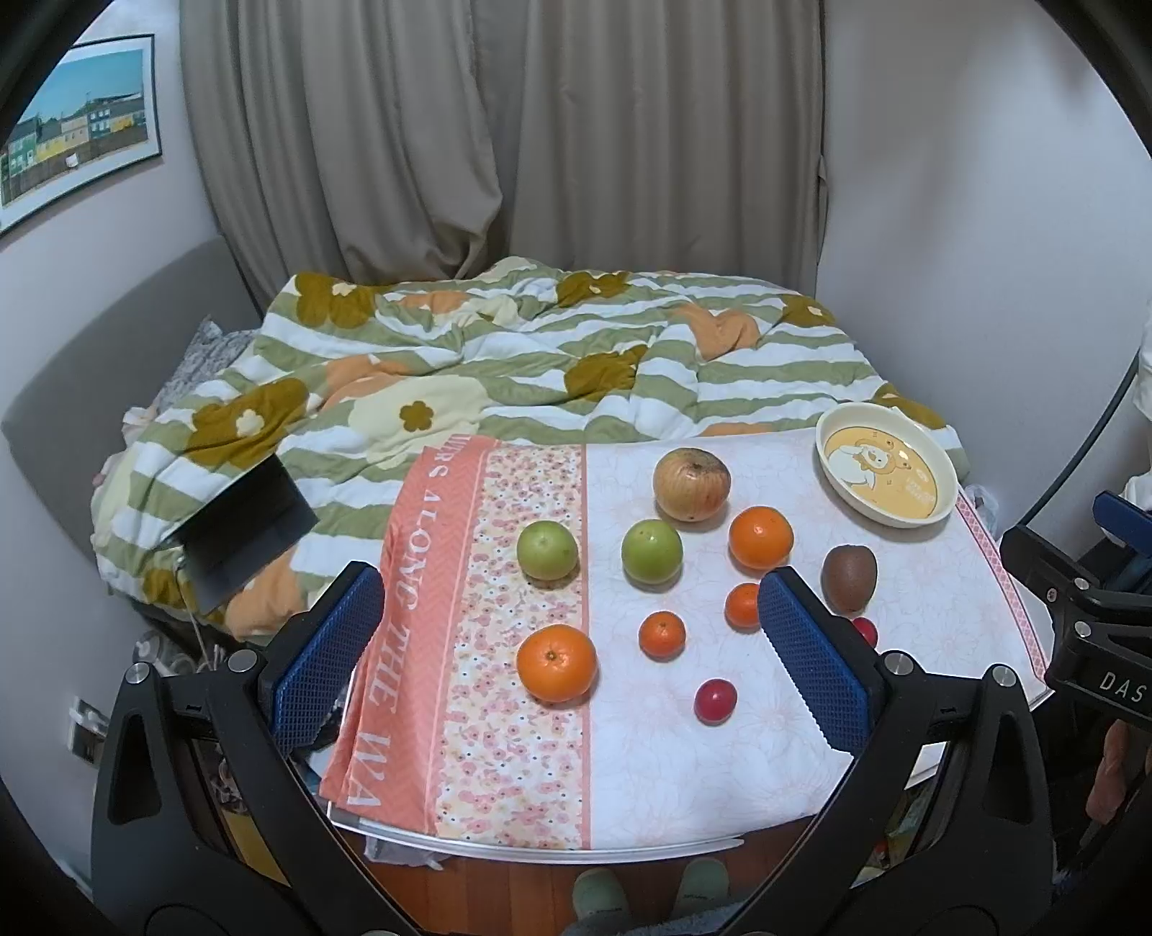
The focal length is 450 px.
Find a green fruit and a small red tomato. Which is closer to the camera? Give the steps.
Green fruit: at (649, 551), depth ≈ 34.5 cm
Small red tomato: at (713, 706), depth ≈ 26.3 cm
Compare the depths: 26.3 < 34.5
Closer to the camera: small red tomato
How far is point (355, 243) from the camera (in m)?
1.227
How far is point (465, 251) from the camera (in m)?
1.349
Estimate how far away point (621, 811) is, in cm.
22.3
